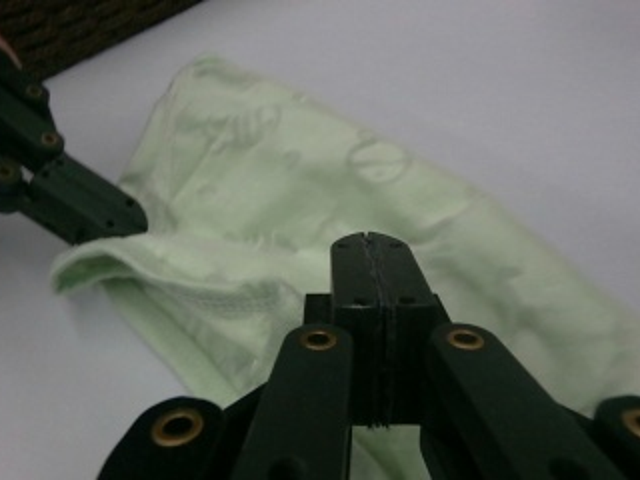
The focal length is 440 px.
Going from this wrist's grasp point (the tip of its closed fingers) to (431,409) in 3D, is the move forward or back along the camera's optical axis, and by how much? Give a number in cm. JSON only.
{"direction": "back", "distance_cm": 3.9}

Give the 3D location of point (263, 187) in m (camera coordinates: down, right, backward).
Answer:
(-0.021, -0.022, -0.171)

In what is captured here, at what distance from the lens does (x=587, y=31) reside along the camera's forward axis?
23.1cm

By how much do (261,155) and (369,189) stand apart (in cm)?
4.8

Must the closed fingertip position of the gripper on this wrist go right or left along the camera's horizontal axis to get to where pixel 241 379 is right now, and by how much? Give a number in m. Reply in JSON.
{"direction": "left", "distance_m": 0.034}

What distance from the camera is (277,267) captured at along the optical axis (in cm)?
14.0

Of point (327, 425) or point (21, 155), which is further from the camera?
point (21, 155)

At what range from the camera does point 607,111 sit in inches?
7.44

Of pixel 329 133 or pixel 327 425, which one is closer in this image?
pixel 327 425

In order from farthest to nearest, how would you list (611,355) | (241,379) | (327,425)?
(241,379) > (611,355) > (327,425)

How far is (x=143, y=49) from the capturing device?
0.303 metres

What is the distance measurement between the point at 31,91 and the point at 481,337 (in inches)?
7.02

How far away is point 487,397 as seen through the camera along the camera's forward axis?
5.7cm

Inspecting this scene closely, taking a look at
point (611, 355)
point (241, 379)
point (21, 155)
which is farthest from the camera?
point (21, 155)

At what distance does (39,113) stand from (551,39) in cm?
24.7

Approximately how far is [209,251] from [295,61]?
0.160m

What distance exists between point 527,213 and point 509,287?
2.40 inches

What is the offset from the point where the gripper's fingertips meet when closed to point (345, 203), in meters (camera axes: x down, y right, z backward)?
(-0.020, -0.002, -0.051)

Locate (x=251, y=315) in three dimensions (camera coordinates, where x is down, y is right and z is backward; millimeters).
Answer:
(23, -21, -132)

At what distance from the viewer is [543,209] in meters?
0.163

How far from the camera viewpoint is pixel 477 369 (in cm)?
6.3

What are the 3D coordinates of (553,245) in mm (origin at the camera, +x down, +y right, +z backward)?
(2, 83, -153)

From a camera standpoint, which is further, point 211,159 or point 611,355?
point 211,159

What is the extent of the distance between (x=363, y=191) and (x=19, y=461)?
0.143 metres

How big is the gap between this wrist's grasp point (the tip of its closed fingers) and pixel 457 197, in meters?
0.048

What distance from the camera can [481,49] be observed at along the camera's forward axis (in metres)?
0.236

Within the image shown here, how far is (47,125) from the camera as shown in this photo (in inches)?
6.29
